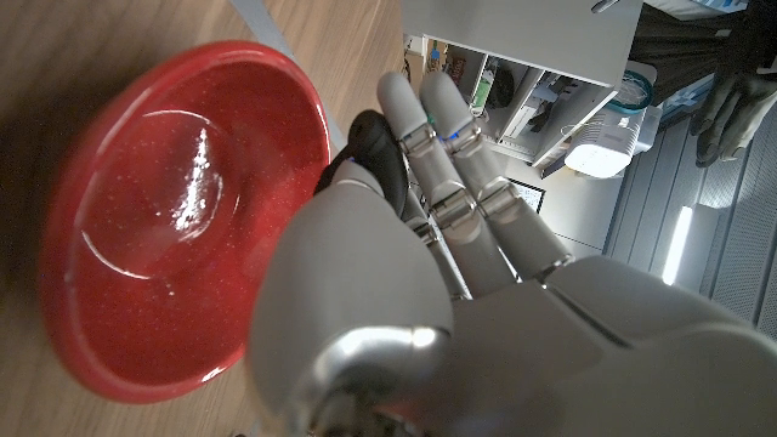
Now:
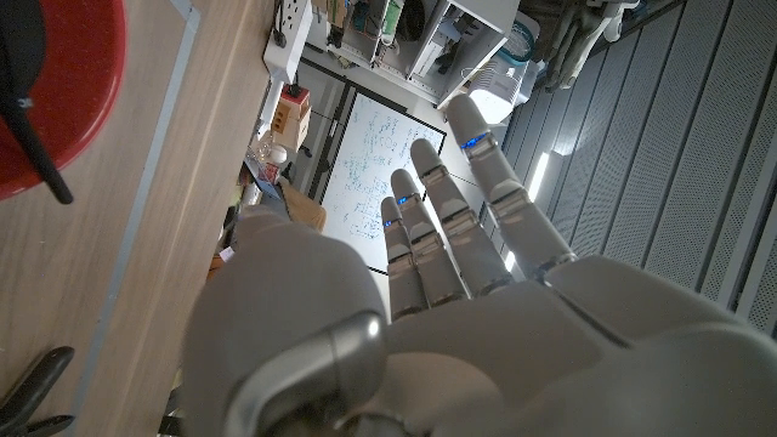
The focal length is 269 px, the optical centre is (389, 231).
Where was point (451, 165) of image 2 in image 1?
[553, 224]
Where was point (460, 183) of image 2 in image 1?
[566, 241]
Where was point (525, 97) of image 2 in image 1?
[645, 145]
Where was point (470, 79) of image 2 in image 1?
[572, 135]
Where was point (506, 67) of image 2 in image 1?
[618, 118]
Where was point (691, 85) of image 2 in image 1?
out of view
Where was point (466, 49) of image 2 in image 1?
[563, 106]
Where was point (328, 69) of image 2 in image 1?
hidden
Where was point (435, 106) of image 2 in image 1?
[529, 164]
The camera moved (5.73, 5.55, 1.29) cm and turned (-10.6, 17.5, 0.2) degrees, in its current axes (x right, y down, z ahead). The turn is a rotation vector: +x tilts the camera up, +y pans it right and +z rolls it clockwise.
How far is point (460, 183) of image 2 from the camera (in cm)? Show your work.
Same point in image 1: (566, 241)
Lens distortion: small
With the camera's turn undone = (566, 241) rotated by (10.6, -17.5, -0.2) degrees = (466, 192)
Disparity in y = 192 - 183 = 9 px, too small to triangulate
Depth: about 261.7 cm
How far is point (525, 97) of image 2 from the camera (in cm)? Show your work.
Same point in image 1: (645, 145)
Lens distortion: small, but non-square pixels can throw off triangulation
Depth: about 195.4 cm
